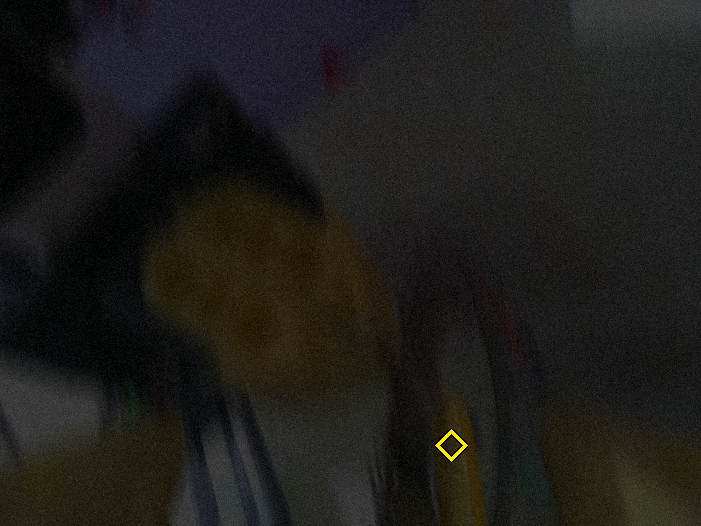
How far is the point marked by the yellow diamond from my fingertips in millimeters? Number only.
19
